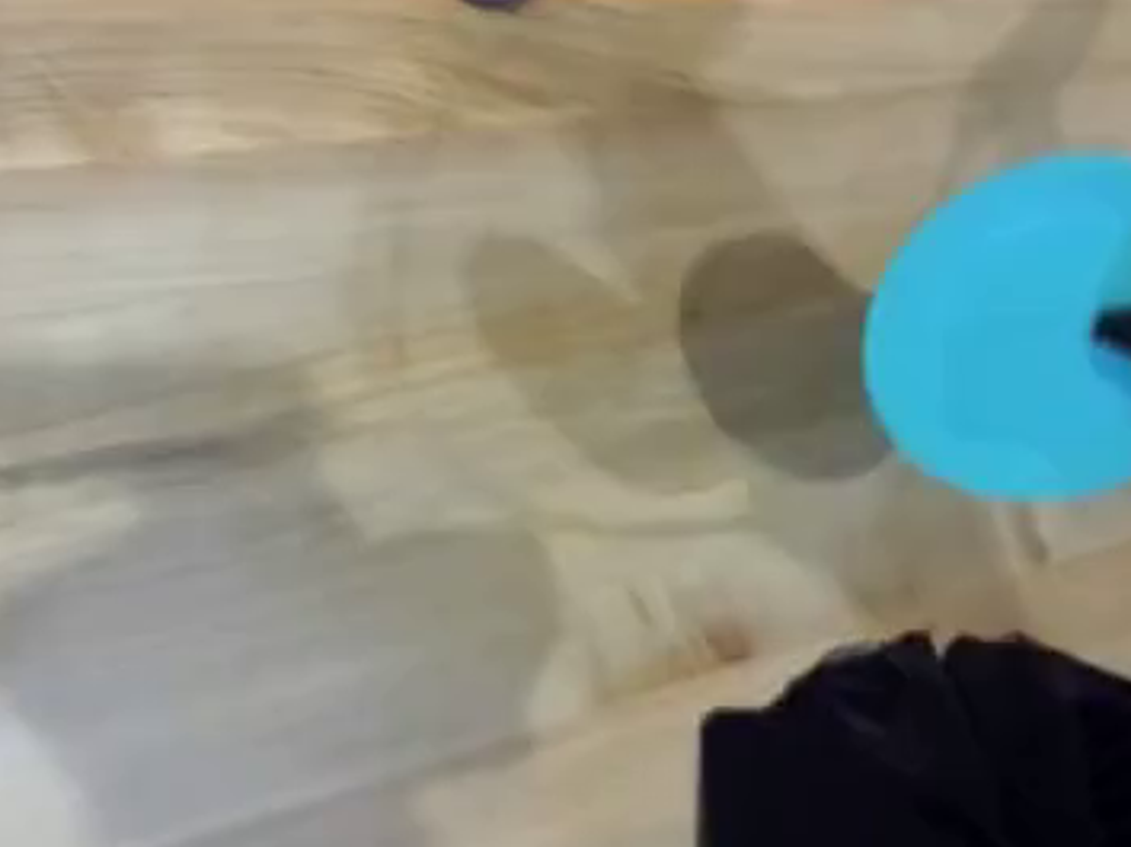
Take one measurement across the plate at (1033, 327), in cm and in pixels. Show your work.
Actual size ≈ 10.8 cm
Edges: (1062, 158), (1062, 500)
Size in pixels = 500 − 158 = 342 px
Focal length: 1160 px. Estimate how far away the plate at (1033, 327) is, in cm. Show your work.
Depth = focal length × actual size / size in pixels = 1160 × 10.8 / 342 = 36.6 cm
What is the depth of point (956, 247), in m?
0.335
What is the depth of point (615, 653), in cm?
46.6
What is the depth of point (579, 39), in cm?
45.5
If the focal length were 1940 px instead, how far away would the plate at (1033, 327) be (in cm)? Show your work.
Depth = focal length × actual size / size in pixels = 1940 × 10.8 / 342 = 61.3 cm
